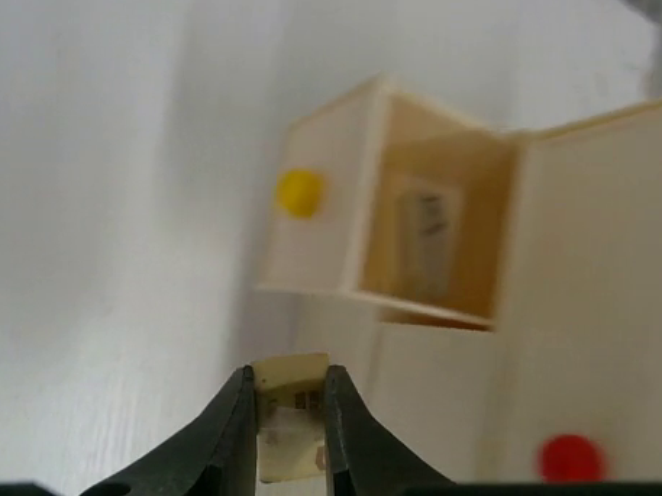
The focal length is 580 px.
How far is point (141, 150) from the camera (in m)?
0.303
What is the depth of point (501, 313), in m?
0.211
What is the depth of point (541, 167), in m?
0.205
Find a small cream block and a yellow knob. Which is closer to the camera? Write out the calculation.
Small cream block: at (293, 414), depth ≈ 13.9 cm
Yellow knob: at (299, 192), depth ≈ 21.0 cm
Depths: 13.9 < 21.0
Closer: small cream block
